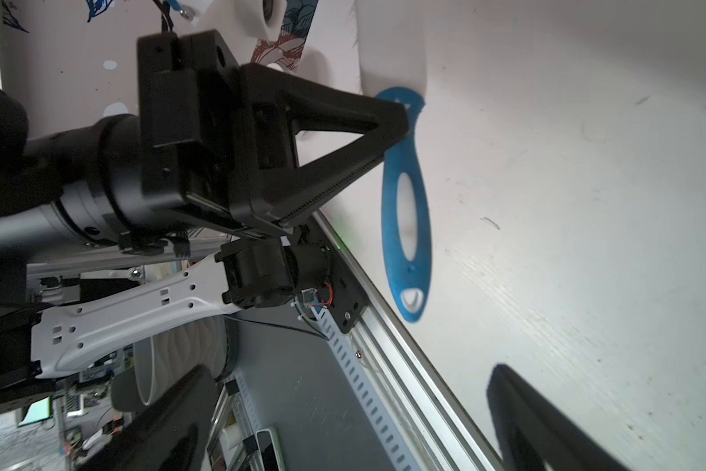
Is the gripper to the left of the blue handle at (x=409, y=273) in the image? Yes.
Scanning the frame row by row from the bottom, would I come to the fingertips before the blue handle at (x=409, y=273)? Yes.
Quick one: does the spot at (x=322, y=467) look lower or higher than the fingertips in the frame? Lower.
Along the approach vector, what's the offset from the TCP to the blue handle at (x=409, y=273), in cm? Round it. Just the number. 5
